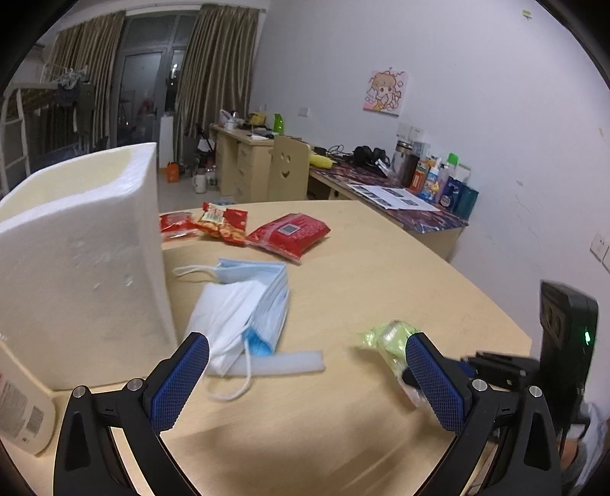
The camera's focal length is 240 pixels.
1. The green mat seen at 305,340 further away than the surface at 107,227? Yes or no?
This photo doesn't show any green mat.
2. Range to the white foam strip? (in mm) Tell me briefly.
About 198 mm.
3. I need to know which is nearer the camera, the surface at 330,371 or the red wipes pack seen at 289,232. Answer in a sentence.
The surface at 330,371 is nearer.
